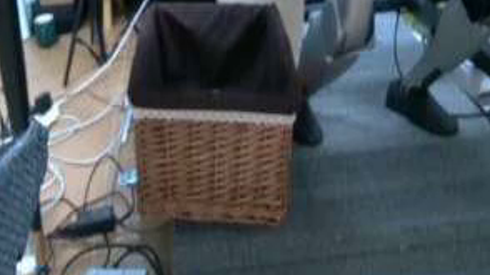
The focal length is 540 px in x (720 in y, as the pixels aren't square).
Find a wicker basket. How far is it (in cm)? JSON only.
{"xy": [214, 164], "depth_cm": 102.5}
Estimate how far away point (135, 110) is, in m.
0.977
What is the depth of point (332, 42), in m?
1.118
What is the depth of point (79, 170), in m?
1.544
